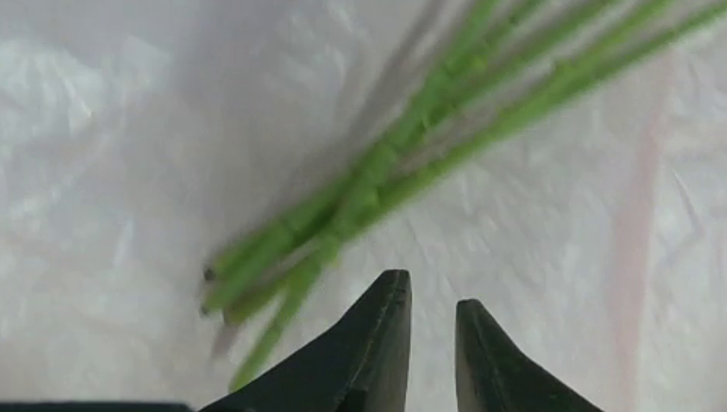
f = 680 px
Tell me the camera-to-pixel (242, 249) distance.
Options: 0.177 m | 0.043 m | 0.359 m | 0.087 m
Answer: 0.177 m
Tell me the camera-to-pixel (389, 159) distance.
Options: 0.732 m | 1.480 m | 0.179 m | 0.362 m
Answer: 0.179 m
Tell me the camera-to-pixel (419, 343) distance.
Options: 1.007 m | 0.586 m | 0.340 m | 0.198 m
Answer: 0.198 m
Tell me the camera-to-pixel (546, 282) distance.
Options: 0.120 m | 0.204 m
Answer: 0.204 m
